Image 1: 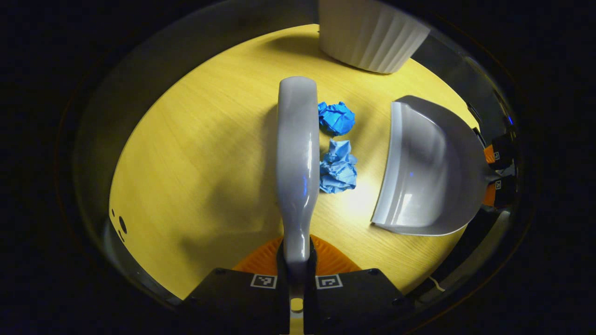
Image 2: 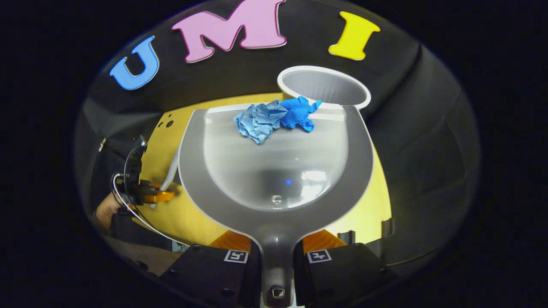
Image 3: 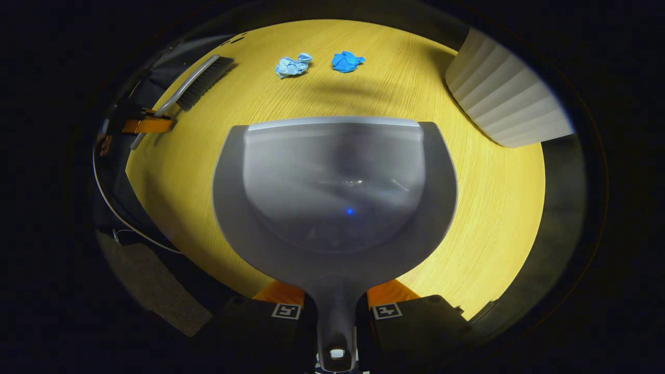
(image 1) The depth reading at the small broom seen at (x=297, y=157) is 9.7 cm.
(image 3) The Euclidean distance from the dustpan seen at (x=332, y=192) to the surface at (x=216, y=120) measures 22.2 cm.
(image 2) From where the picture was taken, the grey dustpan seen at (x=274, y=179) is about 15.0 cm away.
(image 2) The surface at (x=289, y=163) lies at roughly 15.4 cm from the camera.
